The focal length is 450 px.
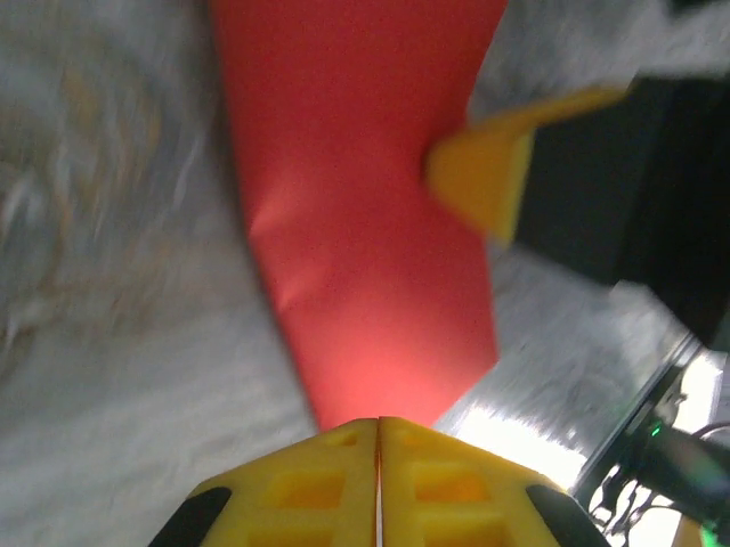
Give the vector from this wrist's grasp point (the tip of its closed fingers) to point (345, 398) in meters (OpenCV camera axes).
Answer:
(-0.010, 0.007, 0.060)

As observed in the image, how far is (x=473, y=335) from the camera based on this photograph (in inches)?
7.78

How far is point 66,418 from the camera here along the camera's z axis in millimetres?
100

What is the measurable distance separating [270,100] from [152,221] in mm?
43

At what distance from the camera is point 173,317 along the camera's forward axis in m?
0.111

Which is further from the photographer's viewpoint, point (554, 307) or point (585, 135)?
point (554, 307)

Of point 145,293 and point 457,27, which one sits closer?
point 145,293

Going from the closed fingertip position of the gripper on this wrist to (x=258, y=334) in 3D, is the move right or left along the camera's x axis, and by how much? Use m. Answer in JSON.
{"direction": "left", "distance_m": 0.033}

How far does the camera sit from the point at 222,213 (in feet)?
0.374

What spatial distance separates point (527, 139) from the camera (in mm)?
124

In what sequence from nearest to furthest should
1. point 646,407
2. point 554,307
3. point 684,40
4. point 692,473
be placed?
point 554,307 < point 684,40 < point 692,473 < point 646,407

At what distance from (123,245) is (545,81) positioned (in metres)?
0.181

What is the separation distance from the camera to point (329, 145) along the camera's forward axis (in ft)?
0.426

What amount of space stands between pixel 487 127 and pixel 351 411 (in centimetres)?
10.7

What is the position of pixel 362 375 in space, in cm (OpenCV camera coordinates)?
(-0.3, 3.5, 15.6)

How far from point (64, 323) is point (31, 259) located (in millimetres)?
15

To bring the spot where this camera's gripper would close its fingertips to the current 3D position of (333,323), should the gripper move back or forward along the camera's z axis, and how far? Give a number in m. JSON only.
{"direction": "forward", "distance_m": 0.051}

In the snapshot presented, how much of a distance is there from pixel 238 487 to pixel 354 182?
9.6 cm

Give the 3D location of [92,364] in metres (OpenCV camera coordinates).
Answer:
(-0.063, 0.021, 0.101)

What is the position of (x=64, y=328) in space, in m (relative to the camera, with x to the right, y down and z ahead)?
(-0.066, 0.012, 0.096)

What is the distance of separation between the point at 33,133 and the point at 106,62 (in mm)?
21

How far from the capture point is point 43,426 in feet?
0.319

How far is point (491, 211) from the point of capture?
137mm

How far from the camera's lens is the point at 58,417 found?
0.324 feet

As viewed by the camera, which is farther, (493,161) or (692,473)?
(692,473)

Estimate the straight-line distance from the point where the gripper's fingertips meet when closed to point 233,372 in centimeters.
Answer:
5.2

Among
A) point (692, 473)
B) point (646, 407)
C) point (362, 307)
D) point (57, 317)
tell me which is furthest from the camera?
point (646, 407)
